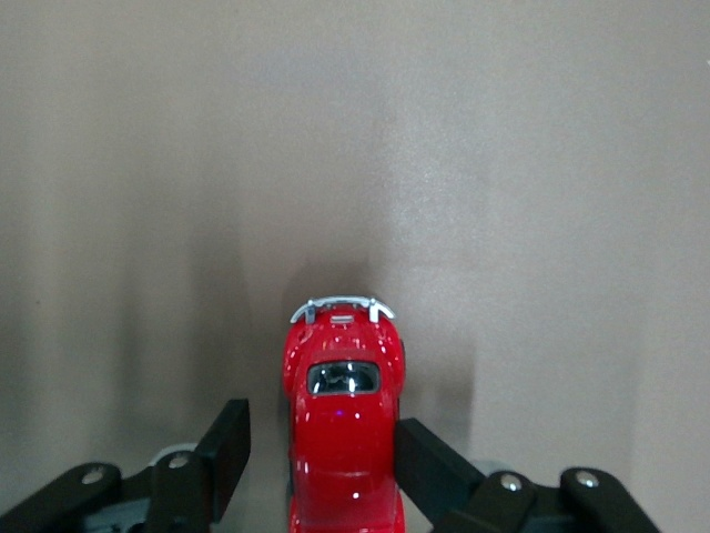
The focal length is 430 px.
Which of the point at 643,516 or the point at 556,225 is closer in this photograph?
the point at 643,516

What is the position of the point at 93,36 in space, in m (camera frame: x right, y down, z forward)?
(-0.101, -0.089, 0.162)

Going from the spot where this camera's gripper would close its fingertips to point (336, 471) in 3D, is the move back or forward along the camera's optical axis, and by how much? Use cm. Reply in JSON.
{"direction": "back", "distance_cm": 3.7}

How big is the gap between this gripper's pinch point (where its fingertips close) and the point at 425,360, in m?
0.046

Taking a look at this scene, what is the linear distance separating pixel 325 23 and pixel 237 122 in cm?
5.1

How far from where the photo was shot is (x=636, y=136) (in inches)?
6.83

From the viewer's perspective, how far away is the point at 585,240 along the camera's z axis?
0.578 ft

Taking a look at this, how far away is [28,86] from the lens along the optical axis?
0.163 m

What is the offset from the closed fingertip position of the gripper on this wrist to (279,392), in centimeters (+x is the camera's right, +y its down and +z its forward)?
(-2.2, -0.9, 1.2)

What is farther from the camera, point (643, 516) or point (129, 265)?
point (129, 265)

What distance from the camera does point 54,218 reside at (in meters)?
0.167

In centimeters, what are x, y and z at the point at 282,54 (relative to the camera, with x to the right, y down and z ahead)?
(-2.9, -8.3, 16.5)

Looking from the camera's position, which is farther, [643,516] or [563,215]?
[563,215]

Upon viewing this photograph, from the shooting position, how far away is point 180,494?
0.099 meters

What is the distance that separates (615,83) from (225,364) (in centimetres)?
19.4

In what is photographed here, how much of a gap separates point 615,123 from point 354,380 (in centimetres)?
14.6

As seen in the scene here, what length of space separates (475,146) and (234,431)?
0.451 ft

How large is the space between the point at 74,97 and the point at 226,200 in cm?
7.0

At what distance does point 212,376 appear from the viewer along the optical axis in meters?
0.174

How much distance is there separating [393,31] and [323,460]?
156mm

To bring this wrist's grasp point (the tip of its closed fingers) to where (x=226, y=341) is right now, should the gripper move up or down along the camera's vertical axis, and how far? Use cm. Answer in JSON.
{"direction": "up", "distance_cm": 3.0}

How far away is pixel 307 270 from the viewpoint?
17.3cm

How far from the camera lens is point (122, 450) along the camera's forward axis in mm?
176

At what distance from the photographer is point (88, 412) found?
174 millimetres

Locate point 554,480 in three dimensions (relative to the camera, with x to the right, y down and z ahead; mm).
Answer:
(85, 92, 184)
